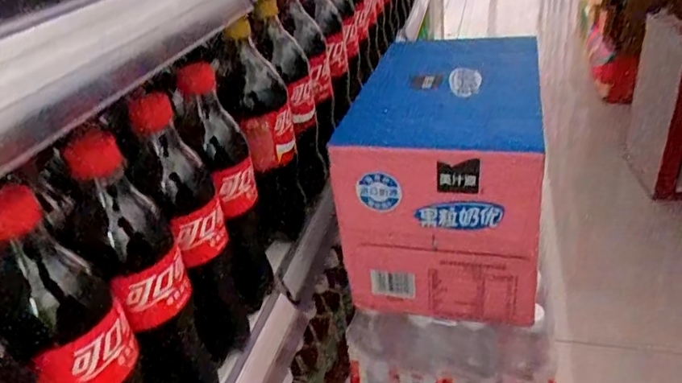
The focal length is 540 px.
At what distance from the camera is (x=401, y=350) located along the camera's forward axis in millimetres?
619

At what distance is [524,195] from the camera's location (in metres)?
0.48

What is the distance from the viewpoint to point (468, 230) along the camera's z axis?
0.51 meters

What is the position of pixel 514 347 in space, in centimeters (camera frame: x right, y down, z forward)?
(18.8, 16.9, 58.7)

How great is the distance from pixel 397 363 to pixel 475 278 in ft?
0.51

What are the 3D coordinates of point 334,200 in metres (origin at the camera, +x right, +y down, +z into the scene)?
(-0.006, 0.009, 0.544)

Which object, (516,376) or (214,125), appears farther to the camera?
(516,376)

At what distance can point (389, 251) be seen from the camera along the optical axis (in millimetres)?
557

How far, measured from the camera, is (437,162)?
1.557ft

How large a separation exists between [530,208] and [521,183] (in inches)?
1.12

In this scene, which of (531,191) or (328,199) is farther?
(328,199)

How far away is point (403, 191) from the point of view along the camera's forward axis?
506 millimetres

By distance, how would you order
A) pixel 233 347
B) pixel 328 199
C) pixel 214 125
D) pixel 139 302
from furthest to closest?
pixel 328 199 → pixel 233 347 → pixel 214 125 → pixel 139 302

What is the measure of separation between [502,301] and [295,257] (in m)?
0.23

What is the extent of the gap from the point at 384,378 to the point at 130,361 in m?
0.38

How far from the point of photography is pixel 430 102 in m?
0.65

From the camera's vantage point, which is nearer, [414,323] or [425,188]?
[425,188]

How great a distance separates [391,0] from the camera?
104.3cm

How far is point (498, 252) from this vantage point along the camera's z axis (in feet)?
1.70

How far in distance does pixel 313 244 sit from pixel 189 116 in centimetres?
22.7

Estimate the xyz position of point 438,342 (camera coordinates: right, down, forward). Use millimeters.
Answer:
(108, 168, 600)

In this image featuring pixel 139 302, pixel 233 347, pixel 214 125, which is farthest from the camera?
pixel 233 347

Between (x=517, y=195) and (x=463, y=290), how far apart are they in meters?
0.13
